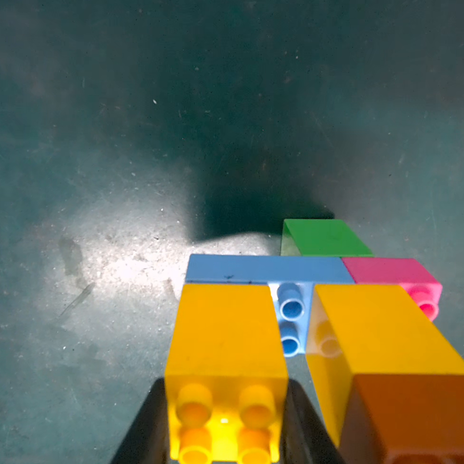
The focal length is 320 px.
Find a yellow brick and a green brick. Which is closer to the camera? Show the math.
Yellow brick: pixel (226, 373), depth ≈ 8.0 cm
Green brick: pixel (328, 238), depth ≈ 14.6 cm
Comparison: 8.0 < 14.6
Answer: yellow brick
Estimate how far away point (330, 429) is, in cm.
9.6
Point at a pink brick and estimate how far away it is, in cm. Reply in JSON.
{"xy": [406, 273], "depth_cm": 11.9}
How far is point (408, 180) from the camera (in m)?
0.165
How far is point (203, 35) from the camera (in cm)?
12.9
